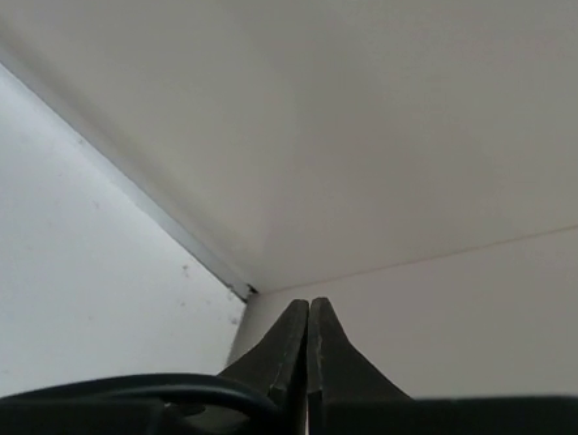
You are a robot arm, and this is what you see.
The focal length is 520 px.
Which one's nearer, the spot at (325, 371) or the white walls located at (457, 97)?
spot at (325, 371)
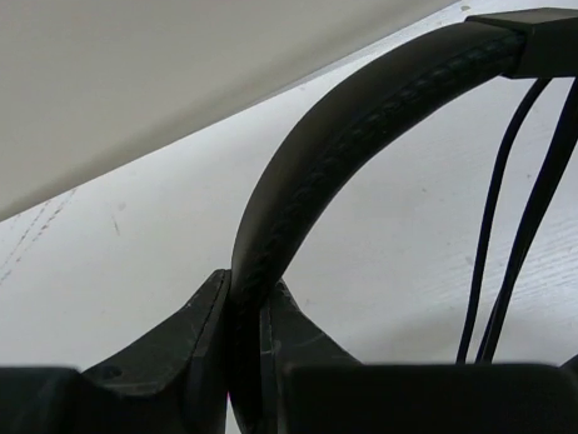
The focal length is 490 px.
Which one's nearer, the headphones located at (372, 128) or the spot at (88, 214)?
headphones located at (372, 128)
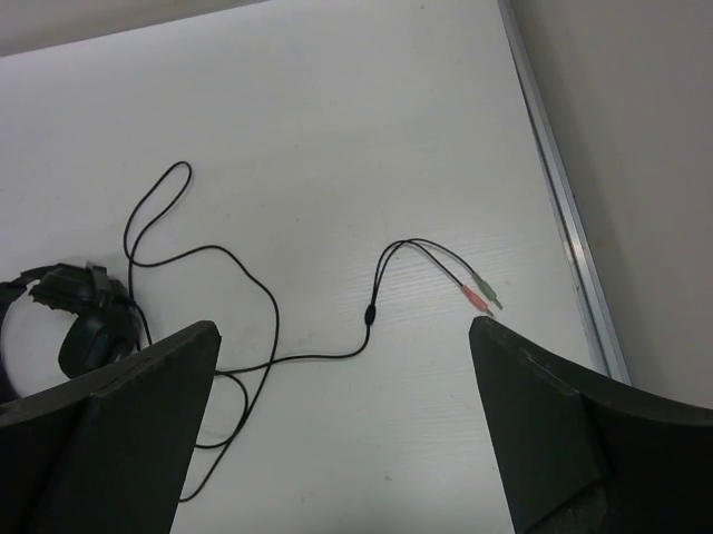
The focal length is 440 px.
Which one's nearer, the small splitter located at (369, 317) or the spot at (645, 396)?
spot at (645, 396)
